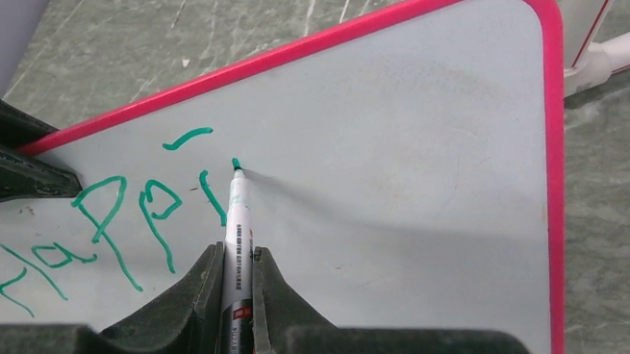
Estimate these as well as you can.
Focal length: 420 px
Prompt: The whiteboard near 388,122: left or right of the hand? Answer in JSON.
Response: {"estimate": "right"}

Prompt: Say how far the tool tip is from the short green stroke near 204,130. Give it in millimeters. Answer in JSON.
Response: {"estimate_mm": 59}

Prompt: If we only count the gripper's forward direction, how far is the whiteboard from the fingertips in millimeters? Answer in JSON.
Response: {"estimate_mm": 46}

